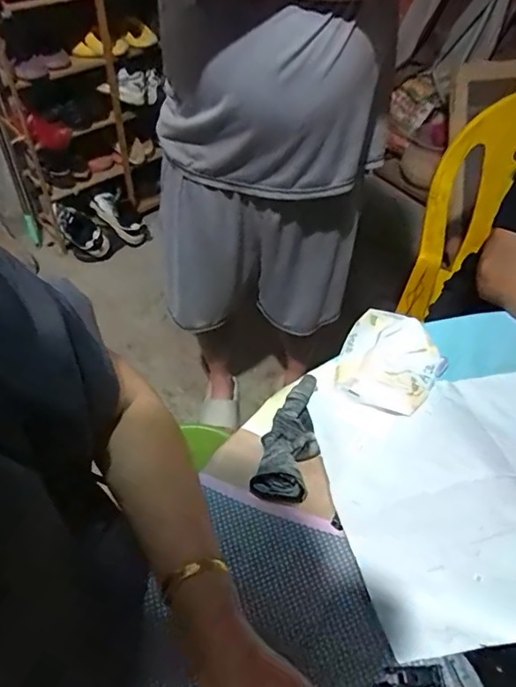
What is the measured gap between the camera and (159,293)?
2.013 metres

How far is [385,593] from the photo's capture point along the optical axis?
44.2 centimetres

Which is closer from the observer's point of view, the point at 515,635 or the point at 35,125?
the point at 515,635

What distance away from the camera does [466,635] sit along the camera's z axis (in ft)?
1.357

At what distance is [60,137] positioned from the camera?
1.761 metres

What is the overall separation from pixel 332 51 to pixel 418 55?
2021mm

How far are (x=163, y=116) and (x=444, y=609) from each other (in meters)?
0.796

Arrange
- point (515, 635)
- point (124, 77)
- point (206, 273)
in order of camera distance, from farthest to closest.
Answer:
point (124, 77), point (206, 273), point (515, 635)

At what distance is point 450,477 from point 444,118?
7.606 feet

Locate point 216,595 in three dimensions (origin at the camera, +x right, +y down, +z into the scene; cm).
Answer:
(-3.0, 18.3, 34.5)

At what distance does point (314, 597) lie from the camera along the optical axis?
0.472 meters

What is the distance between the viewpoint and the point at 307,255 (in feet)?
3.198

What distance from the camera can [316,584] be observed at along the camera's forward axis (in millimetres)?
479

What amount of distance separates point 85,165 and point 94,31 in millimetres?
475

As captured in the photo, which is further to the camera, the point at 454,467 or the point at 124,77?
the point at 124,77

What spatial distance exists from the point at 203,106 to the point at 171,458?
1.911 ft

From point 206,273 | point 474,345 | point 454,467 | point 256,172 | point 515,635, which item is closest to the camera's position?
point 515,635

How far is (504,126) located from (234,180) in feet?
2.825

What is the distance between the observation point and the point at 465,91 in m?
2.261

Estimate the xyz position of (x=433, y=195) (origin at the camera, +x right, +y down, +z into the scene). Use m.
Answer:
(0.470, -0.394, 1.381)

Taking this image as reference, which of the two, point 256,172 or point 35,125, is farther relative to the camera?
point 35,125

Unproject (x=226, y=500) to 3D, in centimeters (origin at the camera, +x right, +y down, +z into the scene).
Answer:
(-3.5, 17.1, 52.2)

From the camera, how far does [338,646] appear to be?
44.4cm
